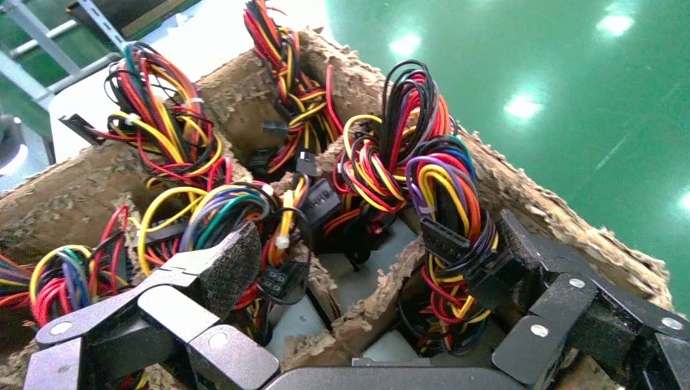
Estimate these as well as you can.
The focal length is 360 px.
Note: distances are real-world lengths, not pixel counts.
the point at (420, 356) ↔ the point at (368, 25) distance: 74 in
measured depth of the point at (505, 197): 6 in
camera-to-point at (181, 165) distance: 8 in
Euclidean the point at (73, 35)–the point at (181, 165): 116 in
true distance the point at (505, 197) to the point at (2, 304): 11 in
